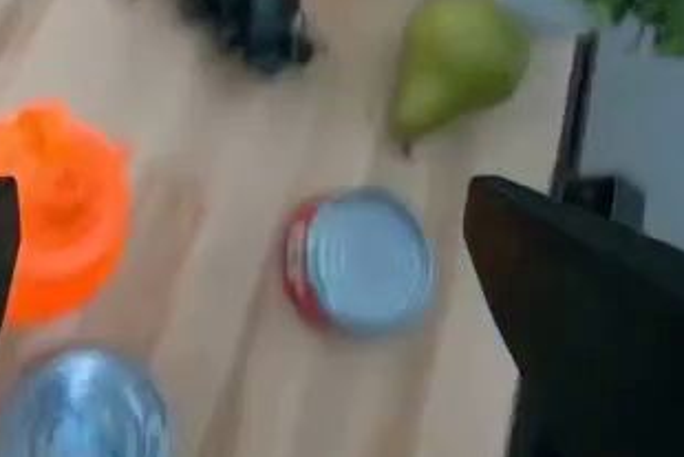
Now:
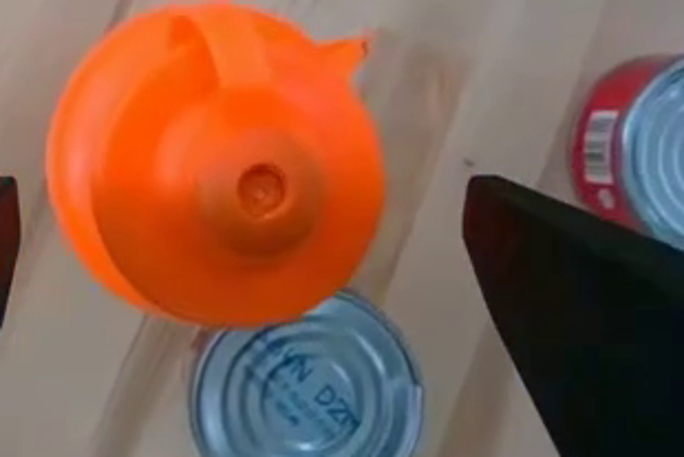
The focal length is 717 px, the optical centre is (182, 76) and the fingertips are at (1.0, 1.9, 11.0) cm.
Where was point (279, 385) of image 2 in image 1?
[61, 435]
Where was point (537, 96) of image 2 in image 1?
[255, 215]
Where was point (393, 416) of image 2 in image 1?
[148, 453]
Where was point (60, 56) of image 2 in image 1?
out of view
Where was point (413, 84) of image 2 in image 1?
[170, 206]
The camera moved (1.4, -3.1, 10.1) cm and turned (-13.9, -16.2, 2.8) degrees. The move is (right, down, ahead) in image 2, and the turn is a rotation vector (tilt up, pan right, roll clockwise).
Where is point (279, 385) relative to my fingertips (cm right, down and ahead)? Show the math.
Match in image 1: (61, 435)
Lens distortion: small
With the camera's turn undone = (61, 435) rotated by (13.9, 16.2, -2.8) degrees = (280, 236)
Disparity in y = 236 - 385 = -149 px
Pixels from centre = 236 - 76 = 160 px
Depth = (focal length * move down - pixels from centre * move ahead) / disparity = (717 * (-3.1) - 160 * 10.1) / (-149) = (-2222.7 - 1616) / (-149) = -3838.7 / (-149) = 25.8 cm
Right of the camera = (x - centre x) * depth / focal length = (279 - 182) * 25.8 / 717 = 3.5 cm
Down from the camera = (y - centre y) * depth / focal length = (385 - 76) * 25.8 / 717 = 11.1 cm
From the fingertips = (right, down, depth) - fingertips = (3.5, 11.1, 25.8) - (1.0, 1.9, 11.0) = (2.5, 9.2, 14.8) cm
Between the fingers? no
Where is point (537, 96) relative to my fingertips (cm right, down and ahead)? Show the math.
Match in image 1: (255, 215)
Lens distortion: small
With the camera's turn undone = (255, 215) rotated by (13.9, 16.2, -2.8) degrees = (472, 33)
Disparity in x = 472 - 537 = -65 px
Pixels from centre = 472 - 182 = 290 px
Depth = (focal length * move right - pixels from centre * move ahead) / disparity = (717 * 1.4 - 290 * 10.1) / (-65) = (1003.8 - 2929) / (-65) = -1925.2 / (-65) = 29.6 cm
Right of the camera = (x - centre x) * depth / focal length = (537 - 182) * 29.6 / 717 = 14.7 cm
Down from the camera = (y - centre y) * depth / focal length = (96 - 76) * 29.6 / 717 = 0.8 cm
From the fingertips = (right, down, depth) - fingertips = (14.7, 0.8, 29.6) - (1.0, 1.9, 11.0) = (13.7, -1.1, 18.6) cm
Between the fingers? no
